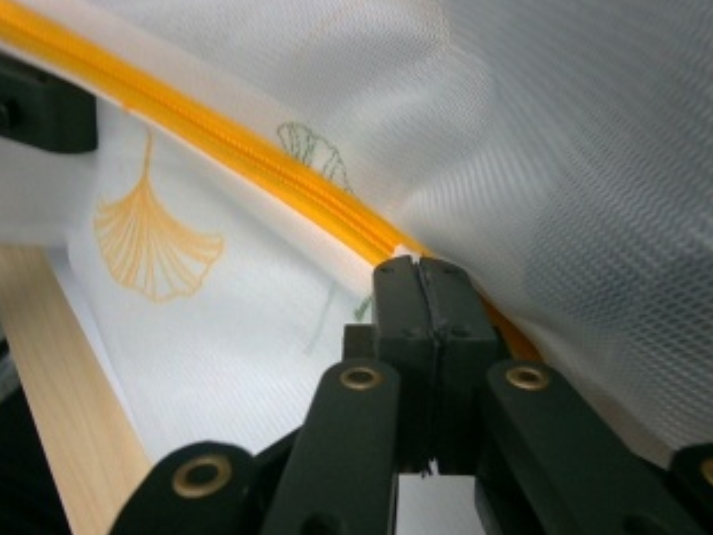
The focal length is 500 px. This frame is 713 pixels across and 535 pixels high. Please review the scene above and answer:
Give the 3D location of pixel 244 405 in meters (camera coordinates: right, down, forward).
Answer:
(-0.030, 0.037, 0.135)

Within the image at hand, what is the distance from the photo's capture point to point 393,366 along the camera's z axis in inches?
2.98

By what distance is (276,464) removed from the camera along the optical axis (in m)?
0.06

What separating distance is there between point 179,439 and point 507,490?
121 millimetres

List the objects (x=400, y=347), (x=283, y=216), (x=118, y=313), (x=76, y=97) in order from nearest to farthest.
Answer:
(x=400, y=347)
(x=283, y=216)
(x=76, y=97)
(x=118, y=313)

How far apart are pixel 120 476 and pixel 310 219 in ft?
0.38

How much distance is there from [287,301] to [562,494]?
8.9 centimetres

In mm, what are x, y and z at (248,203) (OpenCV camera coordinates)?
(-28, -17, 130)

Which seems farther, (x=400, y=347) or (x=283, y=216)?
(x=283, y=216)

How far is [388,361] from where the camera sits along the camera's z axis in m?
0.07

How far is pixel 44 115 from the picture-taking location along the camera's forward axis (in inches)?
5.64

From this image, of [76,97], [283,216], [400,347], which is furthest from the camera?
[76,97]

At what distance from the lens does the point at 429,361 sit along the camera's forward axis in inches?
2.99

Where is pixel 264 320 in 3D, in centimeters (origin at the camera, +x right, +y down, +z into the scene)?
(-2.4, 1.4, 13.2)

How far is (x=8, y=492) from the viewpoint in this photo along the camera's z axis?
0.28 m

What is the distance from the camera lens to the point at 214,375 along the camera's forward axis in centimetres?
14.5

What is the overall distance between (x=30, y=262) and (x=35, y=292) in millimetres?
20

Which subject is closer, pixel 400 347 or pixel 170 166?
pixel 400 347

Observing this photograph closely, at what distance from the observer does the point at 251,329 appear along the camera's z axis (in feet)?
0.44

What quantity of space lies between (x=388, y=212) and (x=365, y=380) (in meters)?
0.05

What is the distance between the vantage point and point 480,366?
7.4 centimetres

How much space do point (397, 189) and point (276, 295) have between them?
0.04 metres

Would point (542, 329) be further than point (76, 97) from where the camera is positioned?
No
